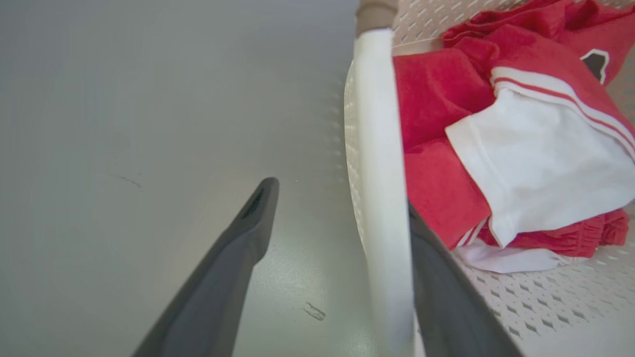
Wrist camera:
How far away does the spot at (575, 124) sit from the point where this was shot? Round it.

around 15 cm

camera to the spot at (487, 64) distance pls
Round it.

around 15 cm

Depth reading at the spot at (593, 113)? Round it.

around 15 cm

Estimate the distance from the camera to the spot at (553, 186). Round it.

around 16 cm

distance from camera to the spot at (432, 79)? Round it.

around 16 cm

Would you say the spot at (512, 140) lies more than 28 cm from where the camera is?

no

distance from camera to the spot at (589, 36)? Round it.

around 16 cm

